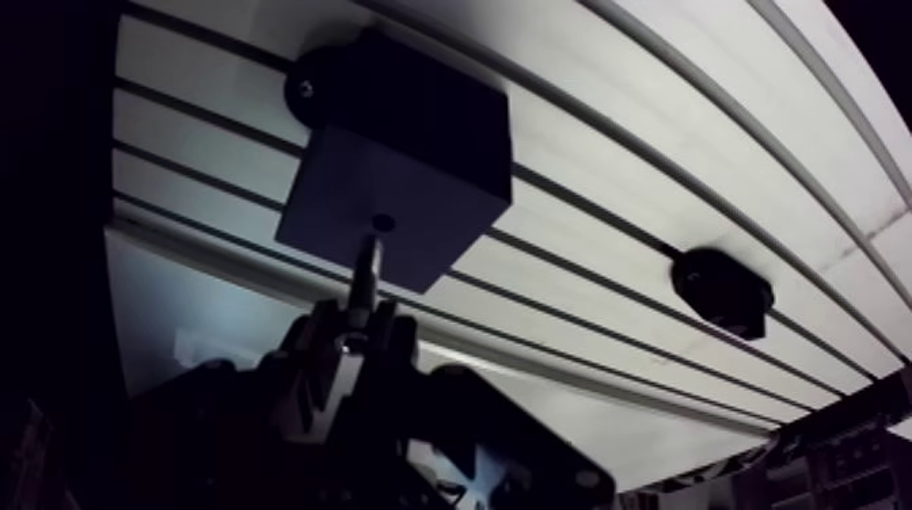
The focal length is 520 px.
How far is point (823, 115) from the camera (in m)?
0.217
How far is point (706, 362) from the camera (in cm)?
43.8
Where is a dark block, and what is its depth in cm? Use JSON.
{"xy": [406, 163], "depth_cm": 18.0}
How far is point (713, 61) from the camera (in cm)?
20.4
